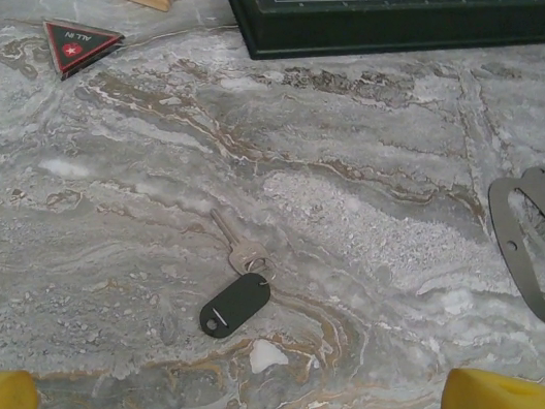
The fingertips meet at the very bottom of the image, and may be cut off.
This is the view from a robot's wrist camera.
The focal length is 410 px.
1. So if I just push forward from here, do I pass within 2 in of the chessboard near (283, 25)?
No
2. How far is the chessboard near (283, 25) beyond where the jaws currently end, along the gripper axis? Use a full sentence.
Measured along the approach axis, the fingertips are short of the chessboard near (283, 25) by 30.7 cm.
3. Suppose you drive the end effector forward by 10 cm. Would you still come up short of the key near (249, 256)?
Yes
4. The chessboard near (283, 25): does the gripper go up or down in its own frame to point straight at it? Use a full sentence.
For pointing at the chessboard near (283, 25), the required vertical shift in the gripper frame is up.
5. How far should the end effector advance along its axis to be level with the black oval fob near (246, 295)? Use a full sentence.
Counting only the direction the gripper points, the black oval fob near (246, 295) is ahead of the jaw tips by 13.5 cm.
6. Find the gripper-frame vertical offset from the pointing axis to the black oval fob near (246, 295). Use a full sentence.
The up/down offset of the black oval fob near (246, 295) from the tool axis, in gripper coordinates, is 6.1 cm down.
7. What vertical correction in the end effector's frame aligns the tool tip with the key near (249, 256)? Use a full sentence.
The TCP, moving up or down in gripper coordinates to center on the key near (249, 256), needs to go 4.8 cm down.
